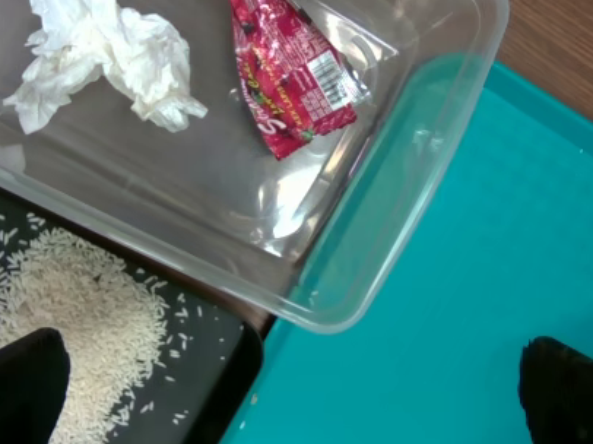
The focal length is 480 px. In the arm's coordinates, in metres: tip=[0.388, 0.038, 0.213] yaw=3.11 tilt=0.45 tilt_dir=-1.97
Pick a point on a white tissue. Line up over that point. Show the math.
White tissue: at (95, 40)
Spot straight below the gripper: (237, 226)
Gap right in the image ~ -0.075 m
Gap up in the image ~ 0.103 m
Image right, in the arm's axes = (cos(yaw), sin(yaw)) = (cos(3.11), sin(3.11)) = (-1.000, 0.032)
Image up, in the arm's axes = (-sin(yaw), cos(yaw)) = (-0.032, -1.000)
Move = gap right * image right + gap up * image up = -0.075 * (-1.000, 0.032) + 0.103 * (-0.032, -1.000) = (0.072, -0.105) m
Goal = tip + move = (0.388, 0.038) + (0.072, -0.105) = (0.460, -0.067) m
Distance to move = sqrt(0.072**2 + (-0.105)**2) = 0.127 m
Lined up to begin with (within 0.02 m)? 0.127 >= 0.02, so no
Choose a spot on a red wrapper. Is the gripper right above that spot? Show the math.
Red wrapper: at (300, 89)
Spot straight below the gripper: (237, 226)
Gap right in the image ~ 0.035 m
Gap up in the image ~ 0.086 m
Image right, in the arm's axes = (cos(yaw), sin(yaw)) = (cos(3.11), sin(3.11)) = (-1.000, 0.032)
Image up, in the arm's axes = (-sin(yaw), cos(yaw)) = (-0.032, -1.000)
Move = gap right * image right + gap up * image up = 0.035 * (-1.000, 0.032) + 0.086 * (-0.032, -1.000) = (-0.038, -0.085) m
Goal = tip + move = (0.388, 0.038) + (-0.038, -0.085) = (0.350, -0.047) m
Distance to move = sqrt((-0.038)**2 + (-0.085)**2) = 0.093 m
Lined up (within 0.02 m)? 0.093 >= 0.02, so no
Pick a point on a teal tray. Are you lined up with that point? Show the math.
Teal tray: at (568, 247)
Spot straight below the gripper: (237, 226)
Gap right in the image ~ 0.245 m
Gap up in the image ~ -0.016 m
Image right, in the arm's axes = (cos(yaw), sin(yaw)) = (cos(3.11), sin(3.11)) = (-1.000, 0.032)
Image up, in the arm's axes = (-sin(yaw), cos(yaw)) = (-0.032, -1.000)
Move = gap right * image right + gap up * image up = 0.245 * (-1.000, 0.032) + (-0.016) * (-0.032, -1.000) = (-0.244, 0.024) m
Goal = tip + move = (0.388, 0.038) + (-0.244, 0.024) = (0.144, 0.062) m
Distance to move = sqrt((-0.244)**2 + 0.024**2) = 0.245 m
Lined up (within 0.02 m)? 0.245 >= 0.02, so no
